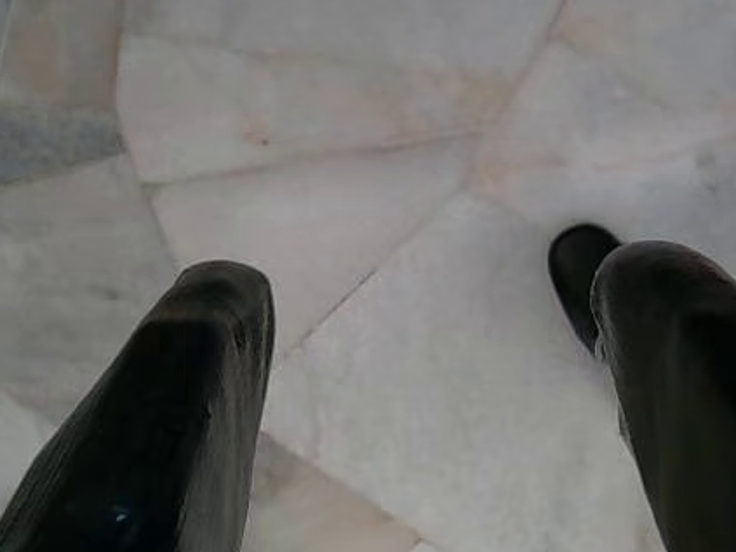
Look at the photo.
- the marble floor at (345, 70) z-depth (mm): 641
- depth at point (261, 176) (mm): 673
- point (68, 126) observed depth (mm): 710
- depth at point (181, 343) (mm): 72
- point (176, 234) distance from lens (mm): 701
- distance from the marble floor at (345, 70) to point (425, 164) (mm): 113
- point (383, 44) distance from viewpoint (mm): 630
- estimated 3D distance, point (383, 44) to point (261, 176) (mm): 167
